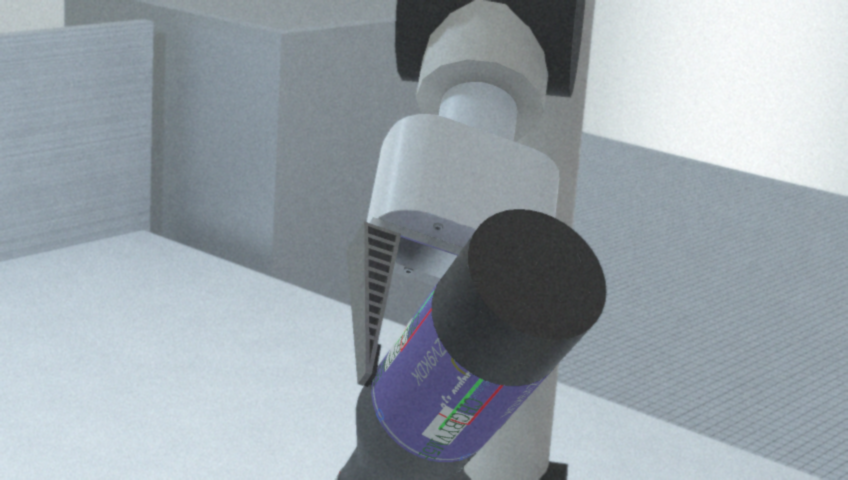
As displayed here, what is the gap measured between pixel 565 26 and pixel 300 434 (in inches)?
32.66

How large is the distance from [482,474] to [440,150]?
45.7cm

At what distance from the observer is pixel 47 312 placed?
183.0cm

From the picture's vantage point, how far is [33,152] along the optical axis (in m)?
1.990

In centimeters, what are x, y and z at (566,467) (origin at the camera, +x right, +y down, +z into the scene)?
(10.8, 17.2, 117.1)

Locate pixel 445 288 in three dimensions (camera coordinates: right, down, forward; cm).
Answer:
(0.9, 1.9, 62.3)

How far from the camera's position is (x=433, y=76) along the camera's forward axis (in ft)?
2.618

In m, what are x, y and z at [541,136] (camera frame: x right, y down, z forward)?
(0.081, -0.071, 1.068)

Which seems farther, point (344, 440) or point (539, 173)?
point (344, 440)

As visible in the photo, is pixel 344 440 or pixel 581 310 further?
pixel 344 440

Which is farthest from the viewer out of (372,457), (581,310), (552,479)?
(552,479)

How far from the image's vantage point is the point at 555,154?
42.31 inches

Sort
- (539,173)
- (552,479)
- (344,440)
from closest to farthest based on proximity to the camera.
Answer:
(539,173), (552,479), (344,440)

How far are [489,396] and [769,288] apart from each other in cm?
404.7

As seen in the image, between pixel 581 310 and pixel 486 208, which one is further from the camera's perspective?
pixel 486 208

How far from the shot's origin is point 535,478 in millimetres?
1152

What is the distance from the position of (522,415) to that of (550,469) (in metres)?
0.062

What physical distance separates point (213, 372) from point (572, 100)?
74.3 centimetres

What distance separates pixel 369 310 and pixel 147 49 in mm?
1454

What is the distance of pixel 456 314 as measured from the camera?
61.3 cm

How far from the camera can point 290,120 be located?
203.0cm

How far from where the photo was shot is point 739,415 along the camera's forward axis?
3623mm

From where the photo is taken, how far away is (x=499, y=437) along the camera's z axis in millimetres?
1134
